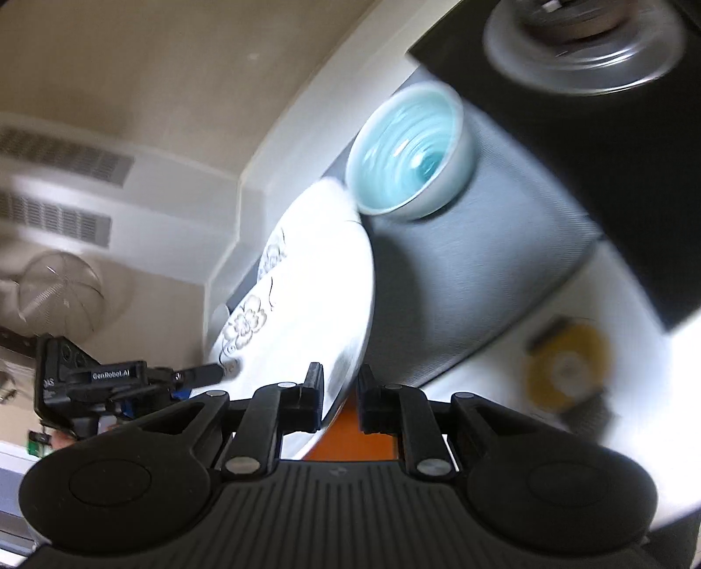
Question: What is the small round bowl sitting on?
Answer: a grey mat

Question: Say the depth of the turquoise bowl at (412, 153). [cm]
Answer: 25.0 centimeters

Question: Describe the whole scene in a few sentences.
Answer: It's a tilted wrist-camera view of a kitchen counter, with a black gripper at the bottom holding a white plate with a floral pattern. Behind it are another white dish and a small bowl, turquoise inside, on a grey mat, with a black stove-like surface at upper right. A second black robotic device marked GenRobot.AI reaches in from the left, and there's something orange below the plate.

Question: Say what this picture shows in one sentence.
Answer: A black gripper holds the edge of a white floral plate over a kitchen counter, with a bowl on a grey mat nearby.

